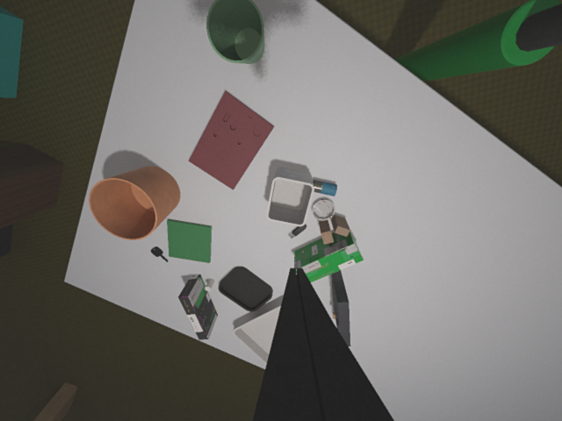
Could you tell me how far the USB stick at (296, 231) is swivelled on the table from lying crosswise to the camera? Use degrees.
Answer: 44
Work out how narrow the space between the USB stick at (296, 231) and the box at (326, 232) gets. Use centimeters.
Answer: 2.9
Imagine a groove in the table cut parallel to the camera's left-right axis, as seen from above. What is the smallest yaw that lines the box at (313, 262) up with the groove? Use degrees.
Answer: 32
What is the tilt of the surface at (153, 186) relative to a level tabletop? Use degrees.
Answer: 87
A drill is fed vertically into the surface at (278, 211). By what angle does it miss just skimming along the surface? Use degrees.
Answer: 0
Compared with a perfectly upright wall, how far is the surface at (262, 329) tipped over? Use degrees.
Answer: 90
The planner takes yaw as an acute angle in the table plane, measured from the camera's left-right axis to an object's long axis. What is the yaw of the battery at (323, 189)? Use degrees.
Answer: 12
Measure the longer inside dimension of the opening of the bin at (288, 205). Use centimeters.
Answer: 8.5
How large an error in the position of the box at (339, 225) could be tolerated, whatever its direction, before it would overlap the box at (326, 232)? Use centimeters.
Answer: 0.6
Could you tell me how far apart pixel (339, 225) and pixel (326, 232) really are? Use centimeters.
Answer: 3.1
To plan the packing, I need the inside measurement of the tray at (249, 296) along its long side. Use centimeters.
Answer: 11.6
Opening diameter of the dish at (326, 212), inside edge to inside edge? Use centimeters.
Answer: 4.4
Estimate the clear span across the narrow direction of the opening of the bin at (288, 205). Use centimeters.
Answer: 7.2
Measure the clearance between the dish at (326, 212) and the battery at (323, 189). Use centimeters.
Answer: 1.3
